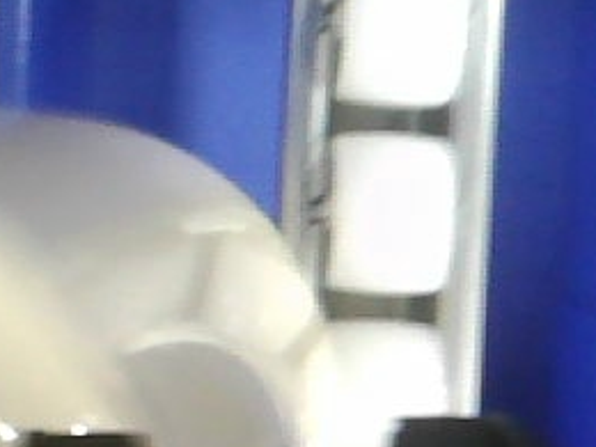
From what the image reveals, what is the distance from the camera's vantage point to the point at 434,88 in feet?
0.762

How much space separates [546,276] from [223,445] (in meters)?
0.633

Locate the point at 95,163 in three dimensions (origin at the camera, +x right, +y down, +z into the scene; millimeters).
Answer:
(-24, -7, 135)

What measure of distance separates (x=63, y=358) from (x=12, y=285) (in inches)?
0.60

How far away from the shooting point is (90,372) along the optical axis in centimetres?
19.3

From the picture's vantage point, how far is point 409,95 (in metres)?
0.232

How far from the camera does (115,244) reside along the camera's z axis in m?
0.117

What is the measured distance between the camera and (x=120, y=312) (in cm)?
11.1

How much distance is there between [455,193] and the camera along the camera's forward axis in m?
0.237

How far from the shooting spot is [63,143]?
5.51 inches

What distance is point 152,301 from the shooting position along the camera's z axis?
118 mm

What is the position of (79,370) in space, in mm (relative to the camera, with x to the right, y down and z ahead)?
(-37, 25, 193)

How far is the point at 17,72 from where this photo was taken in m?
0.559

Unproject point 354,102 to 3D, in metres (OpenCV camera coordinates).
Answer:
(0.012, -0.025, 0.232)

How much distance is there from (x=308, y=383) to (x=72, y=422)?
2.62 inches
